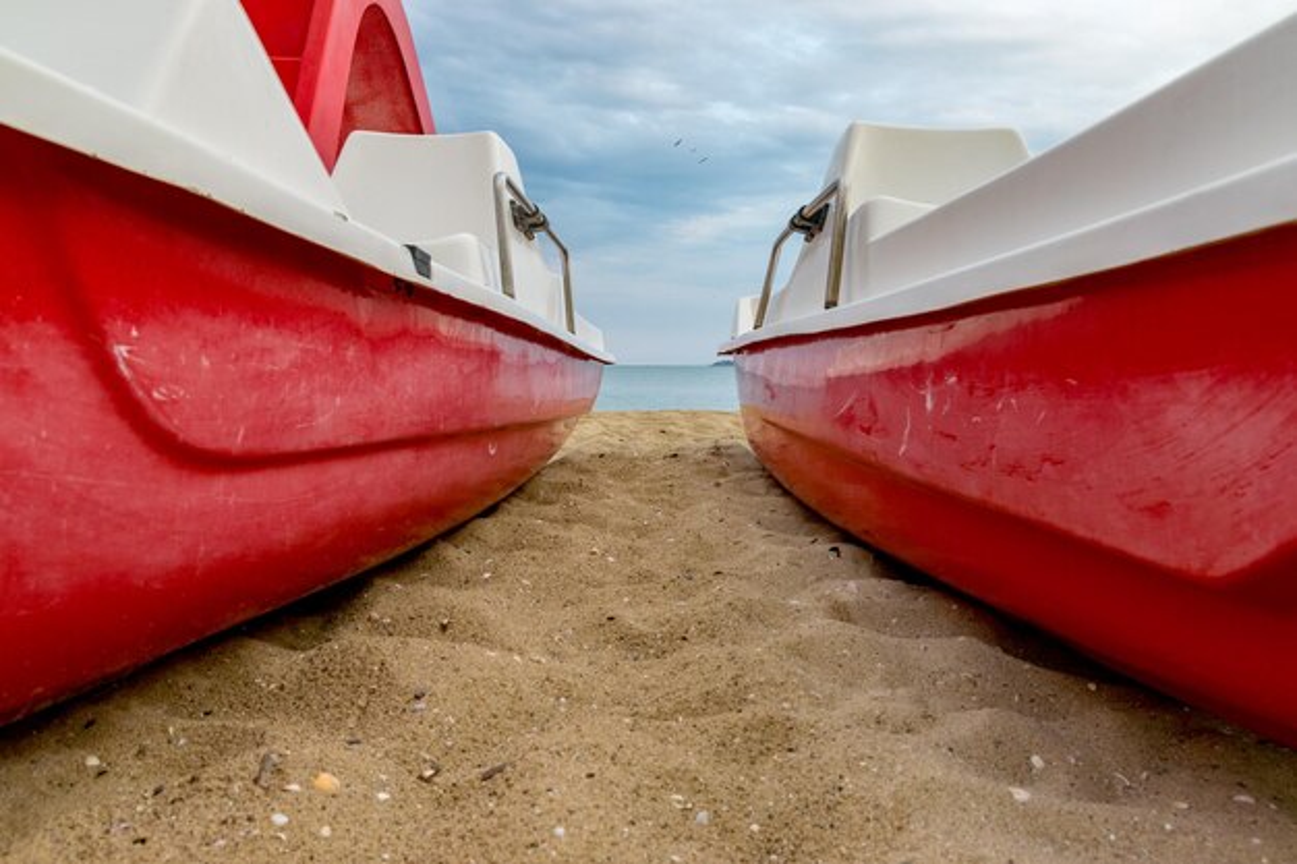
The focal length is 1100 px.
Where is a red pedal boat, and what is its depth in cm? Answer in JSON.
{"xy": [1065, 371], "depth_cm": 202.0}
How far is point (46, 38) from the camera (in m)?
1.904
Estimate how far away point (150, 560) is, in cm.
189.1
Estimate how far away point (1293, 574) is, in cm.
171.6
